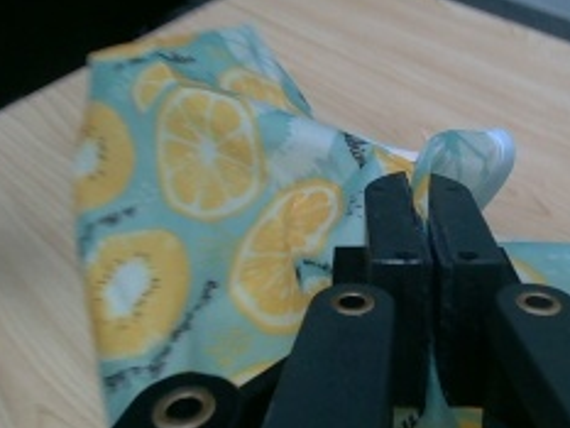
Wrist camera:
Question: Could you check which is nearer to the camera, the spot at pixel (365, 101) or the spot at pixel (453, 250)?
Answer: spot at pixel (453, 250)

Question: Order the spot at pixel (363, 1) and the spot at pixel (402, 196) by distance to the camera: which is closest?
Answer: spot at pixel (402, 196)

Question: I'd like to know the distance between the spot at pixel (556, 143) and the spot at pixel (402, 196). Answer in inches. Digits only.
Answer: 12.3

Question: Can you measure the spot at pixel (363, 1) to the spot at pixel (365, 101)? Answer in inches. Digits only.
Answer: 6.5

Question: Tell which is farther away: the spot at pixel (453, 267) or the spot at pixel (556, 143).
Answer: spot at pixel (556, 143)

